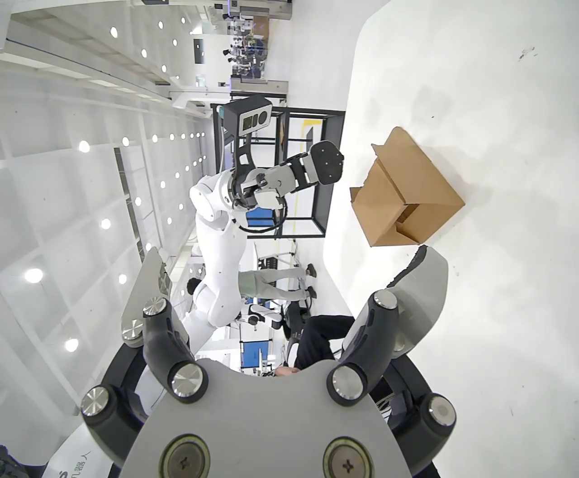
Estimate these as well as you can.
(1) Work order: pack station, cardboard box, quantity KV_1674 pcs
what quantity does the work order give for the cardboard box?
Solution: The work order gives a quantity of KV_1674 pcs.
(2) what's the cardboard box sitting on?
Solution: The cardboard box is on a white tabletop.
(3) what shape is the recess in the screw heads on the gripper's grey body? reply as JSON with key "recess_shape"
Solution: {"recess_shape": "cross"}
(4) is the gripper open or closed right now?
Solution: The gripper is open, with its jaws spread apart.
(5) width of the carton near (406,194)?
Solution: 12.2cm
